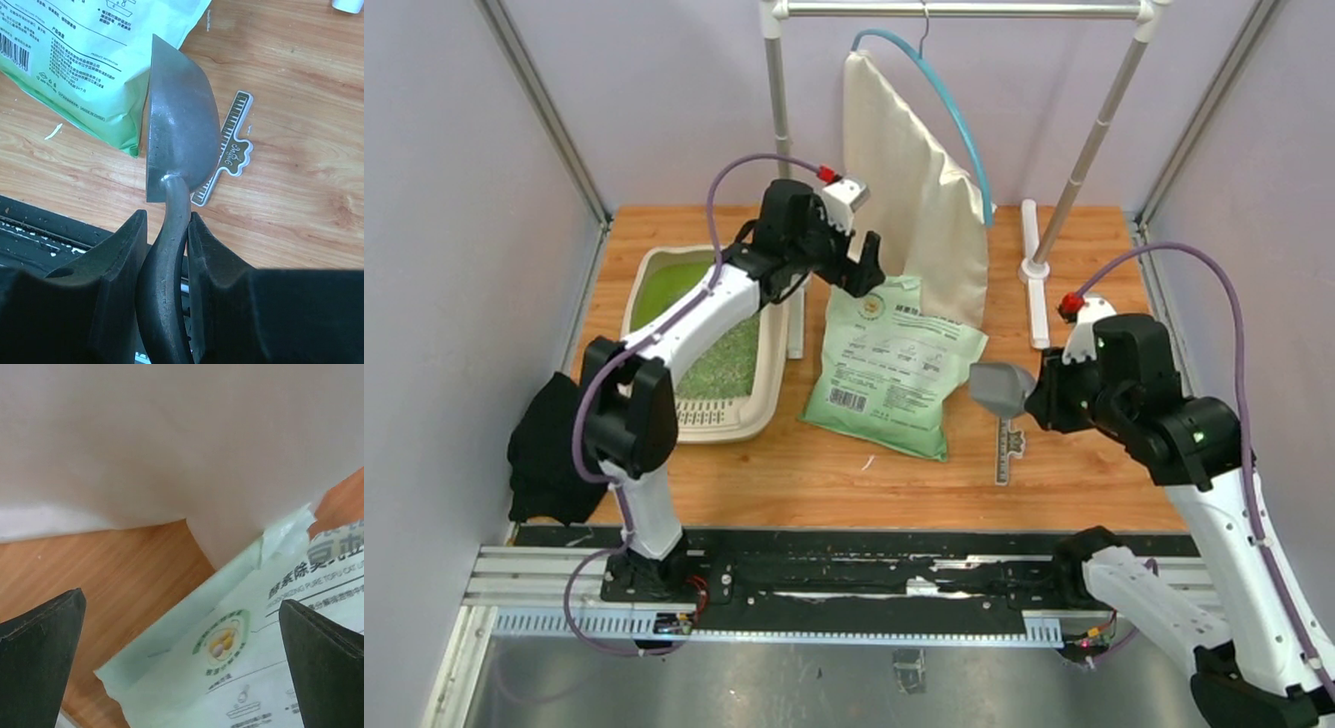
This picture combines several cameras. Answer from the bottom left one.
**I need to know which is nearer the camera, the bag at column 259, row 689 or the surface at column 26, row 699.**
surface at column 26, row 699

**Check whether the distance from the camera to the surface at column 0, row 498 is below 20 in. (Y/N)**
Y

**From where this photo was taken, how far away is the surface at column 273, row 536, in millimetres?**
180

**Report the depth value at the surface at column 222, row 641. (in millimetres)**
206

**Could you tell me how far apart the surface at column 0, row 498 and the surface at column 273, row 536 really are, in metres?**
0.242

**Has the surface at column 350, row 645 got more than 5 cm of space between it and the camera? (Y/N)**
Y

